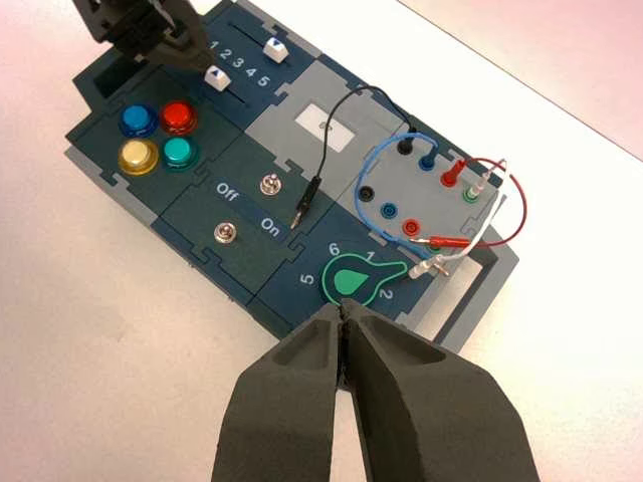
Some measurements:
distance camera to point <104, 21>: 10.2 inches.
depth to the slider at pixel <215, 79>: 14.2 inches.
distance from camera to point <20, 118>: 17.6 inches.
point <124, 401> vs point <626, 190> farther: Point <626, 190>.
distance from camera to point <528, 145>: 18.8 inches.
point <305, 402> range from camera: 2.9 inches.
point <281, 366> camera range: 3.5 inches.
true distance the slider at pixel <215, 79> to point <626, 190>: 17.6 inches.
